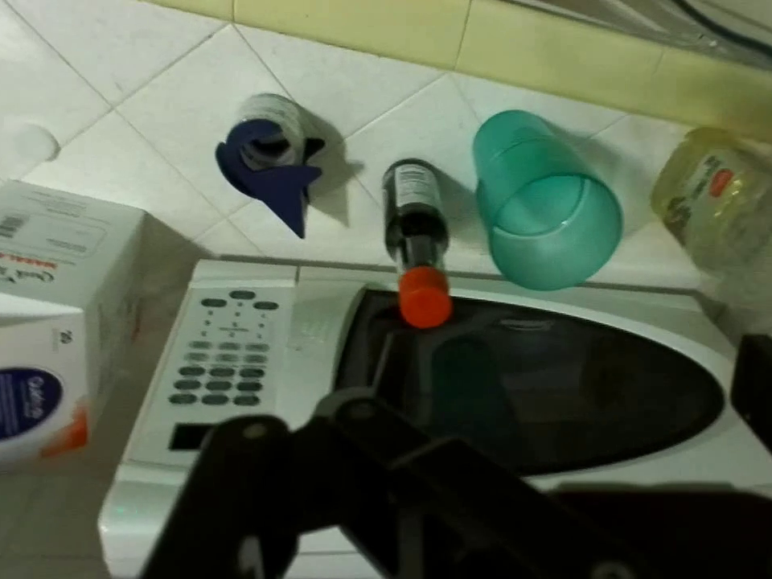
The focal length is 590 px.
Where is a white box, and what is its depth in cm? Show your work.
Position in the image: (41, 252)
Opposite edges: (44, 187), (44, 455)
Span in pixels = 455 - 187 = 268 px
True span ≈ 19.7 cm
Distance from the camera = focal length × true span / span in pixels = 590 × 19.7 / 268 = 43.4 cm
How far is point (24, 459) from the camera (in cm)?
41.3
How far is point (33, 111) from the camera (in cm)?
41.9
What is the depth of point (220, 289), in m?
0.454
